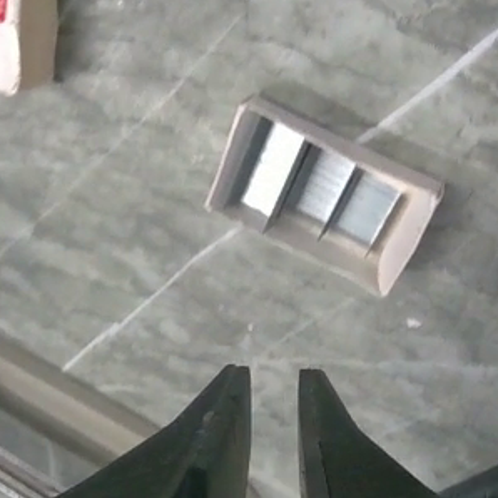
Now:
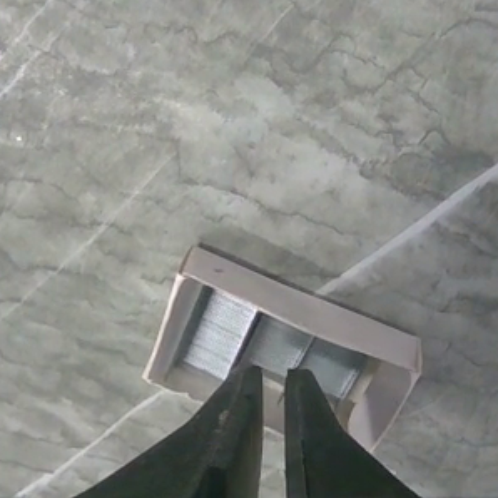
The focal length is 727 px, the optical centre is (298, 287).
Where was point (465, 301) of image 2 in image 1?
[485, 149]
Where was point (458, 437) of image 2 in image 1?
[478, 286]
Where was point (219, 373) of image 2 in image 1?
[266, 213]
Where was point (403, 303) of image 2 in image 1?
[431, 150]
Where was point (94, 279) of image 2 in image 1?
[170, 131]
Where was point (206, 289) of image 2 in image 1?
[263, 128]
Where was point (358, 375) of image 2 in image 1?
[388, 219]
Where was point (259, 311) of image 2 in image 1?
[306, 147]
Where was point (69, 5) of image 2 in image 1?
out of view
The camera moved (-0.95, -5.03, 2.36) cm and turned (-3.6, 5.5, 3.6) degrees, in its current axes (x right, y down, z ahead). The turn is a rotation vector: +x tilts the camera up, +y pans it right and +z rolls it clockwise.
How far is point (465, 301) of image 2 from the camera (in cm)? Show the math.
In image 1: (485, 149)
Lens distortion: small
With the camera's turn undone = (485, 149) rotated by (3.6, -5.5, -3.6) degrees = (404, 95)
Disparity in y = 95 - 301 = -206 px
Pixels from centre = 95 - 287 = -192 px
Depth = (focal length * move down - pixels from centre * move ahead) / disparity = (727 * (-5.03) - (-192) * 2.36) / (-206) = (-3656.81 - (-453.12)) / (-206) = -3203.69 / (-206) = 15.6 cm
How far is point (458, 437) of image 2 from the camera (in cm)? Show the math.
In image 1: (478, 286)
Lens distortion: small
With the camera's turn undone = (478, 286) rotated by (3.6, -5.5, -3.6) degrees = (404, 232)
Disparity in y = 232 - 437 = -205 px
Pixels from centre = 232 - 287 = -55 px
Depth = (focal length * move down - pixels from centre * move ahead) / disparity = (727 * (-5.03) - (-55) * 2.36) / (-205) = (-3656.81 - (-129.8)) / (-205) = -3527.01 / (-205) = 17.2 cm
